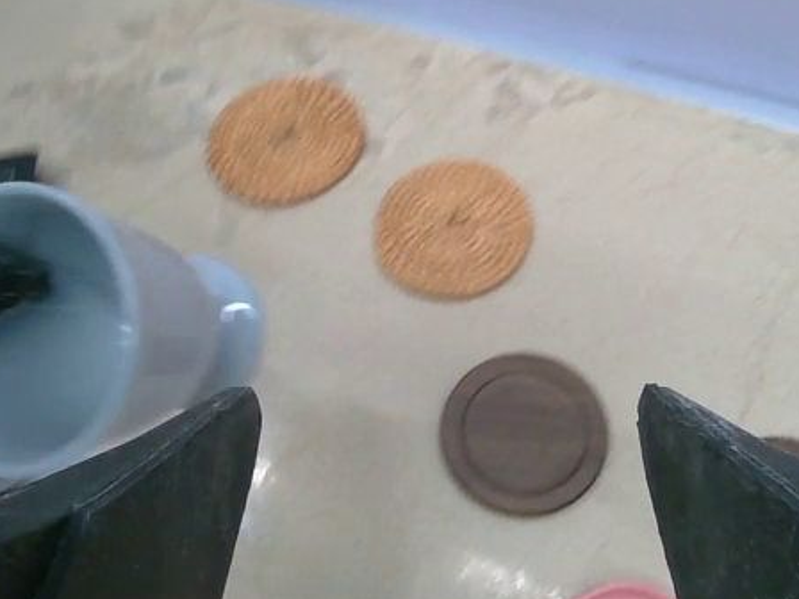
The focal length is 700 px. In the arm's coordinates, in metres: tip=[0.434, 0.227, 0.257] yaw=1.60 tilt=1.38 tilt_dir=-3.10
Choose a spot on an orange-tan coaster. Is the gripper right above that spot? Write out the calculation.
Orange-tan coaster: pixel (286, 139)
Spot straight below the gripper: (488, 576)
Offset right in the image: about -0.128 m
Offset up in the image: about 0.278 m
Image right, in the arm's axes = (cos(yaw), sin(yaw)) = (cos(1.60), sin(1.60)) = (-0.029, 1.000)
Image up, in the arm's axes = (-sin(yaw), cos(yaw)) = (-1.000, -0.029)
Move = offset right * image right + offset up * image up = -0.128 * (-0.029, 1.000) + 0.278 * (-1.000, -0.029) = (-0.274, -0.136) m
New position = tip + move = (0.434, 0.227) + (-0.274, -0.136) = (0.160, 0.091) m
Distance to move = sqrt((-0.274)^2 + (-0.136)^2) = 0.306 m
Lined up (within 0.02 m)? 0.306 >= 0.02, so no
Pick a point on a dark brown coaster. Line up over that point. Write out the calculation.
Dark brown coaster: pixel (523, 434)
Spot straight below the gripper: (488, 576)
Offset right in the image: about 0.021 m
Offset up in the image: about 0.071 m
Image right, in the arm's axes = (cos(yaw), sin(yaw)) = (cos(1.60), sin(1.60)) = (-0.029, 1.000)
Image up, in the arm's axes = (-sin(yaw), cos(yaw)) = (-1.000, -0.029)
Move = offset right * image right + offset up * image up = 0.021 * (-0.029, 1.000) + 0.071 * (-1.000, -0.029) = (-0.072, 0.019) m
New position = tip + move = (0.434, 0.227) + (-0.072, 0.019) = (0.362, 0.246) m
Distance to move = sqrt((-0.072)^2 + 0.019^2) = 0.074 m
Lined up before moving (within 0.02 m)? 0.074 >= 0.02, so no
